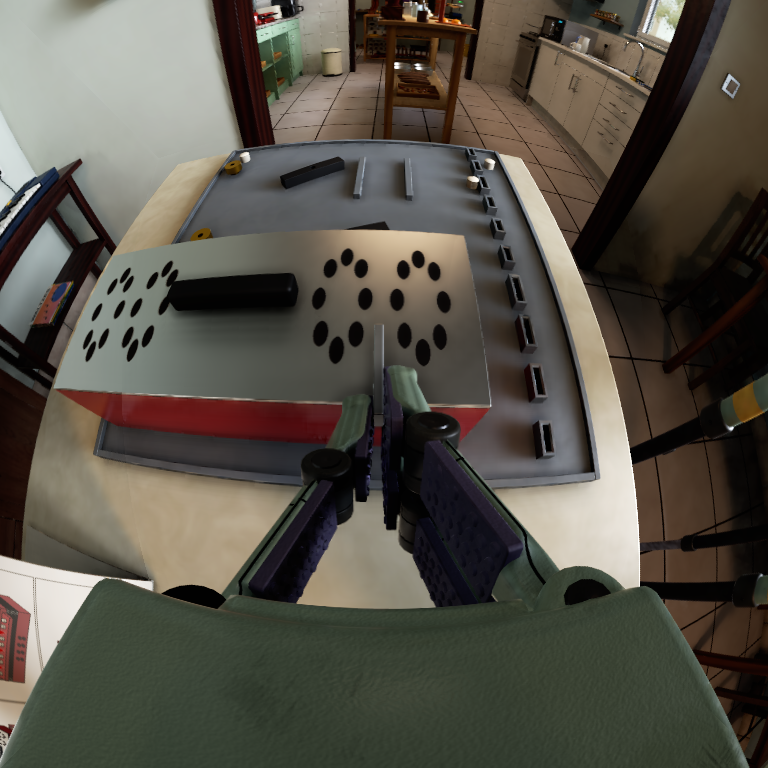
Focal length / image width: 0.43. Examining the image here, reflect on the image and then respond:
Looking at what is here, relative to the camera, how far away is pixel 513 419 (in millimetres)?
237

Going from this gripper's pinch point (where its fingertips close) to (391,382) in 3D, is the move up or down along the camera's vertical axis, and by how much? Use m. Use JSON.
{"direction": "up", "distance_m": 0.019}

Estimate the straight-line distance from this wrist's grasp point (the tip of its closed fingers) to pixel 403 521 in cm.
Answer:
4.1

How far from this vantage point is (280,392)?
0.155 m

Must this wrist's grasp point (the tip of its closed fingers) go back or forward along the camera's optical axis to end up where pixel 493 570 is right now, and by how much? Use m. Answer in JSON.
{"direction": "back", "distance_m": 0.079}

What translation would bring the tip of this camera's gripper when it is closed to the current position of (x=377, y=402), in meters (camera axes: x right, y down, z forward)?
(0.000, -0.012, 0.000)

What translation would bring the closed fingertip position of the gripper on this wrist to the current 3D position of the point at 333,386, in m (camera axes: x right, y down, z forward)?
(-0.022, -0.018, 0.028)

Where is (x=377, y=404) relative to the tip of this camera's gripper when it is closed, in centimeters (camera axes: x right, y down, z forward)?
(0.0, -1.1, 0.0)

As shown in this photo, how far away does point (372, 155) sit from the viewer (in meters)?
0.393

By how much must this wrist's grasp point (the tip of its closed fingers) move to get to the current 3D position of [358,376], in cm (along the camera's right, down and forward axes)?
(-1.0, -2.2, 3.0)

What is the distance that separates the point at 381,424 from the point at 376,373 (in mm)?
22

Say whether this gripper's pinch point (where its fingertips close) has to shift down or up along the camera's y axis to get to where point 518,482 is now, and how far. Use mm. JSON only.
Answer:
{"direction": "down", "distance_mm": 50}

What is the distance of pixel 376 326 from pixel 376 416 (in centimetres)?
4.0

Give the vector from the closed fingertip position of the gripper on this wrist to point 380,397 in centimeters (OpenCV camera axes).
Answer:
(0.1, -1.4, 0.1)

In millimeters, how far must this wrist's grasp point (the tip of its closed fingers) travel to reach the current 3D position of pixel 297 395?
48

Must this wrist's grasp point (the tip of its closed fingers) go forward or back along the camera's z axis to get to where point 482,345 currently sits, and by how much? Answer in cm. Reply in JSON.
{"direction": "forward", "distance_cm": 3.9}

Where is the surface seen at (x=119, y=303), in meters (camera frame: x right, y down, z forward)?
(-0.186, -0.057, 0.179)

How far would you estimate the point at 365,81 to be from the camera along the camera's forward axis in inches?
105.72

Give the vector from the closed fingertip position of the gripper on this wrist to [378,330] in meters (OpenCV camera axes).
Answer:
(0.000, -0.042, 0.014)
